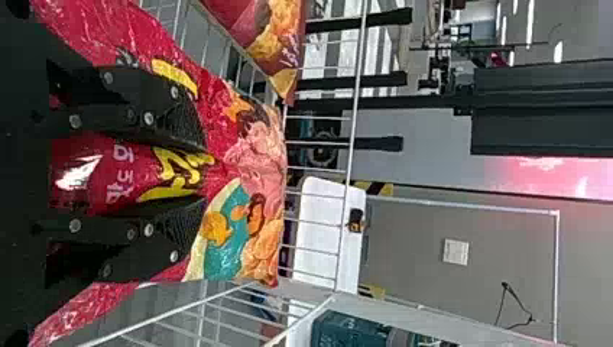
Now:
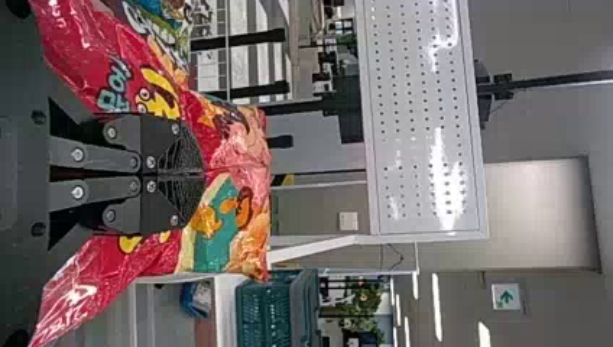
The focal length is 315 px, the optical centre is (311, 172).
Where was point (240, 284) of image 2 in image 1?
[317, 317]
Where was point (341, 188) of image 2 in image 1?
[452, 210]
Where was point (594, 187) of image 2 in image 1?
out of view
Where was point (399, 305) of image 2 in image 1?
out of view
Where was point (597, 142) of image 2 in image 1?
out of view
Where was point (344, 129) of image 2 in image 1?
[478, 136]
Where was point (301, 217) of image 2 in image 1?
[396, 236]
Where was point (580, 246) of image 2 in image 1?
out of view
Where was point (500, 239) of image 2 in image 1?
out of view
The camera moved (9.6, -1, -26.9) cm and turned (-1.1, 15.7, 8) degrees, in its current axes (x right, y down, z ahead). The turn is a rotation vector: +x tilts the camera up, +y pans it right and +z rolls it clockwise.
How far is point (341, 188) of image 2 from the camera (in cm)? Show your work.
Match in image 1: (452, 210)
Lens distortion: small
With the camera's turn undone = (452, 210) rotated by (1.1, -15.7, -8) degrees = (361, 188)
Disparity in x = 361 - 341 = 20 px
Pixels from centre = 361 - 311 = 50 px
Depth = (focal length * move right - pixels from centre * move ahead) / disparity = (315 * 9.6 - 50 * (-26.9)) / 20 = (3024 - (-1345)) / 20 = 4369 / 20 = 218.4 cm
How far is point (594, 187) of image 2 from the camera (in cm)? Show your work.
Match in image 1: out of view, so can't triangulate
Depth ~ 189.2 cm
